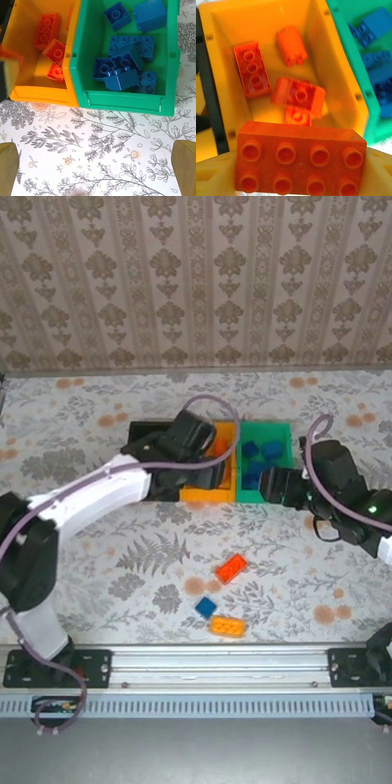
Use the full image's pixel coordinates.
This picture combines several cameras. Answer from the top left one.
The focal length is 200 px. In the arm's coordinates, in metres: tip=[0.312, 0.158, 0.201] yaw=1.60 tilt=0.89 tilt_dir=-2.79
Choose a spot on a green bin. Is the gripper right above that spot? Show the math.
Green bin: pixel (132, 100)
Spot straight below the gripper: (147, 152)
Gap right in the image ≈ -0.006 m
Gap up in the image ≈ 0.058 m
Image right, in the arm's axes = (cos(yaw), sin(yaw)) = (cos(1.60), sin(1.60)) = (-0.029, 1.000)
Image up, in the arm's axes = (-sin(yaw), cos(yaw)) = (-1.000, -0.029)
Move = gap right * image right + gap up * image up = -0.006 * (-0.029, 1.000) + 0.058 * (-1.000, -0.029) = (-0.058, -0.008) m
Goal = tip + move = (0.312, 0.158) + (-0.058, -0.008) = (0.254, 0.150) m
Distance to move = sqrt((-0.058)^2 + (-0.008)^2) = 0.059 m
Lined up (within 0.02 m)? 0.059 >= 0.02, so no
